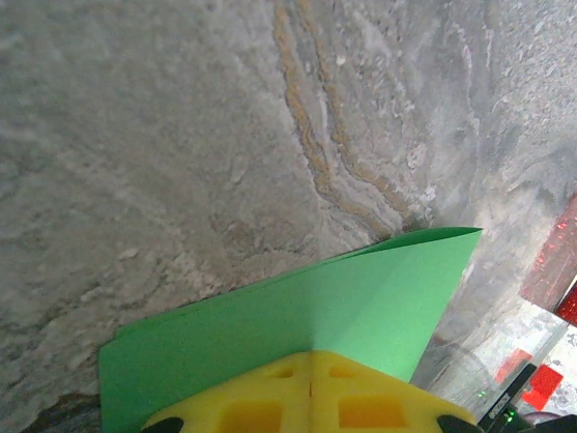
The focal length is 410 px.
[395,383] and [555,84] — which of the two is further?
[555,84]

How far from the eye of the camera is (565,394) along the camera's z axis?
67.5cm

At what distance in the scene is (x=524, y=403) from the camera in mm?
520

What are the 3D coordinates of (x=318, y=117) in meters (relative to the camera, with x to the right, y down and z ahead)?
(0.005, -0.015, 0.061)

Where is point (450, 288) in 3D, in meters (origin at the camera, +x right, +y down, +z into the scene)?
(0.051, 0.023, 0.126)

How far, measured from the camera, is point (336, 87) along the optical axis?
2.39 inches

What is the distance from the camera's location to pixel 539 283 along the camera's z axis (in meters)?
0.266

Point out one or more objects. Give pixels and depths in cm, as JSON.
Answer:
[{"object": "paper", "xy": [306, 298], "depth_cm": 7.9}]

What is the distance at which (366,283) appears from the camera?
0.302 ft

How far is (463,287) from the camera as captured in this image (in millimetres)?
151

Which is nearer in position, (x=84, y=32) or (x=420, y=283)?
(x=84, y=32)

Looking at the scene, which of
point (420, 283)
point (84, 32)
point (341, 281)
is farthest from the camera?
point (420, 283)

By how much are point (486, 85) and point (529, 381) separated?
1.724 feet

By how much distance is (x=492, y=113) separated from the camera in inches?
3.97

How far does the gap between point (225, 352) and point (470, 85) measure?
0.075 metres

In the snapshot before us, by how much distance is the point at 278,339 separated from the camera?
0.079m

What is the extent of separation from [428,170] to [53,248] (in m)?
0.076

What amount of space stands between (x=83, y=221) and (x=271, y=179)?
0.026 m
